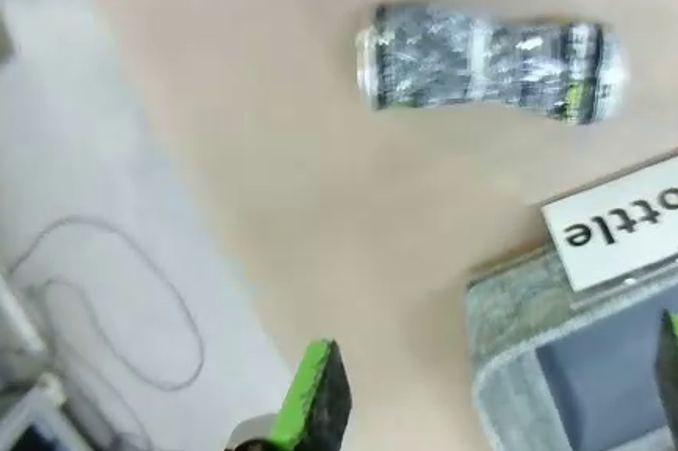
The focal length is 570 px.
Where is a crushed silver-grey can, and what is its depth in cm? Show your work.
Location: (428, 54)
Opposite edges: (359, 52), (625, 73)
Span in the image = sqrt((625 - 359)**2 + (73 - 52)**2) = 267 px
Actual span ~ 13.3 cm
Distance = focal length * actual span / span in the image = 570 * 13.3 / 267 = 28.4 cm
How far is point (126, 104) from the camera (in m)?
1.103
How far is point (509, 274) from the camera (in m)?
0.333
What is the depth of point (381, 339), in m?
0.379
